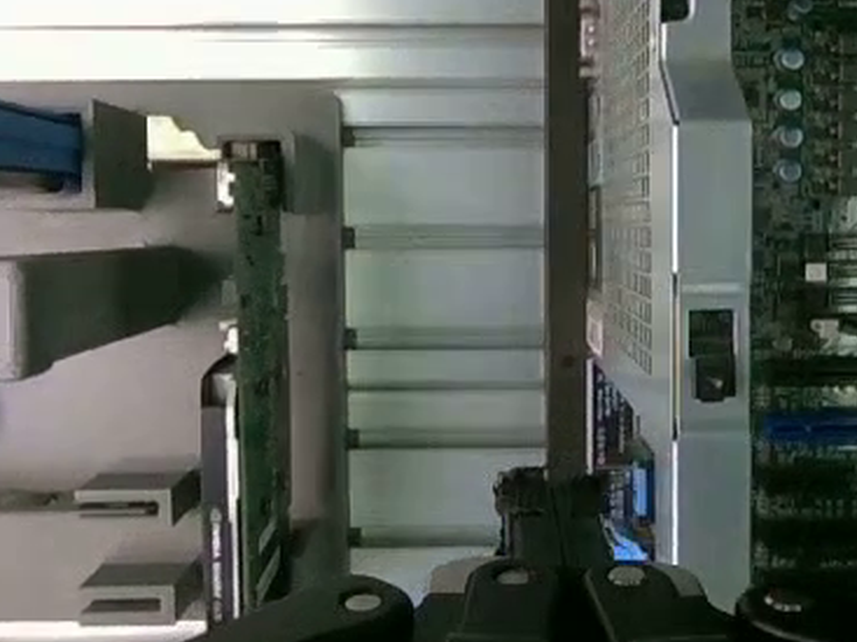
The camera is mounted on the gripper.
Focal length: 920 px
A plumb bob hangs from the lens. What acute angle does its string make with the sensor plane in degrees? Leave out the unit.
83
